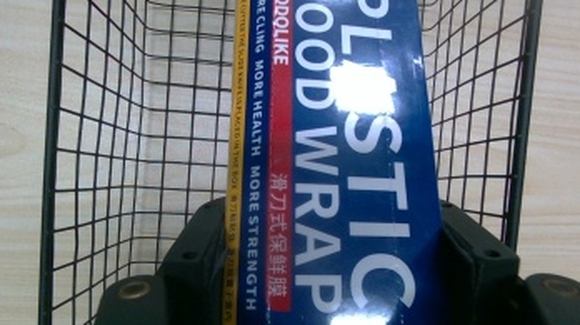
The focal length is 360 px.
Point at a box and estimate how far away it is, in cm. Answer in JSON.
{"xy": [335, 309], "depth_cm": 7.0}
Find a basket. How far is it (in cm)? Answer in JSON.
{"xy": [135, 160], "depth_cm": 17.3}
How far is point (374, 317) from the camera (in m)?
0.07
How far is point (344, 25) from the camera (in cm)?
8.8
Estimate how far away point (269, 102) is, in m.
0.08
